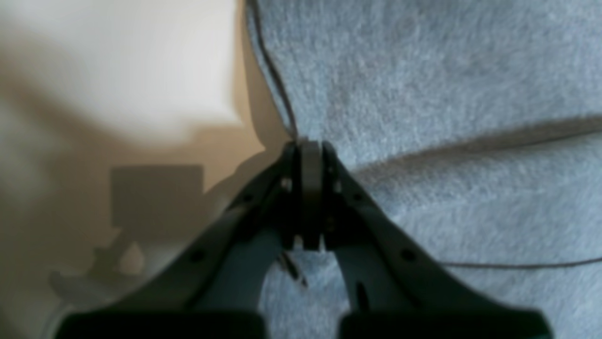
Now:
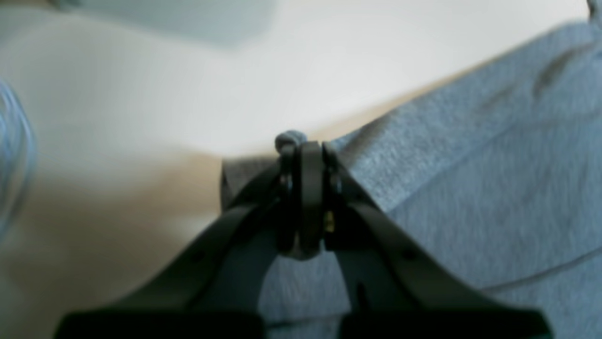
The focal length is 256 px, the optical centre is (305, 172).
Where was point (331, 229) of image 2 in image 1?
on the gripper
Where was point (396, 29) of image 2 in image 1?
out of view
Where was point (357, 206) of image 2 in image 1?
on the gripper
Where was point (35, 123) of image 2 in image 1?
out of view
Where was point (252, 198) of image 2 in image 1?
on the gripper
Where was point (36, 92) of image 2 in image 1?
out of view
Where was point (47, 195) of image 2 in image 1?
out of view
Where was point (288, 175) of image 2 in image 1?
on the gripper
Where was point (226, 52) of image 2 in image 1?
out of view
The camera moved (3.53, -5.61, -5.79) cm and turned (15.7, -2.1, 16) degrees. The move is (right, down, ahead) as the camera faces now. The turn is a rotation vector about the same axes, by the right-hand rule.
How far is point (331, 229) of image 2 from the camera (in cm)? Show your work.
Match in image 1: it moves with the camera, so can't triangulate
Depth ≈ 9.9 cm
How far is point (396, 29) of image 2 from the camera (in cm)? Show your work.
Match in image 1: out of view, so can't triangulate
Depth ≈ 21.8 cm
